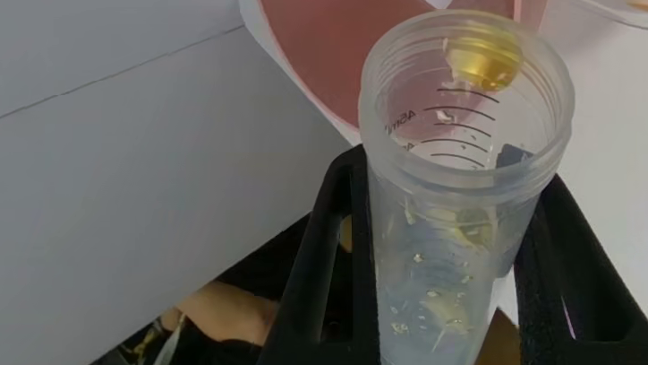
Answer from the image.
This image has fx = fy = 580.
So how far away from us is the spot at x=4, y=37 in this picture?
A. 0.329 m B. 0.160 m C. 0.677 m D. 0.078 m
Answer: A. 0.329 m
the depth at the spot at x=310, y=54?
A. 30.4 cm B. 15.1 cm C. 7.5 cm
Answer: A. 30.4 cm
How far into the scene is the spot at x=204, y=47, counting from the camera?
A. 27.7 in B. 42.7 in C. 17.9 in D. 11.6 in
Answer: C. 17.9 in
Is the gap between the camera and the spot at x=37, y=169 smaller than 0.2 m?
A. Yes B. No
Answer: B. No
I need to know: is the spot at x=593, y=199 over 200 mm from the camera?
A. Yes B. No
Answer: A. Yes
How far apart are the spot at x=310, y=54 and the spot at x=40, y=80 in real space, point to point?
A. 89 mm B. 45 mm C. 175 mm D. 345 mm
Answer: C. 175 mm
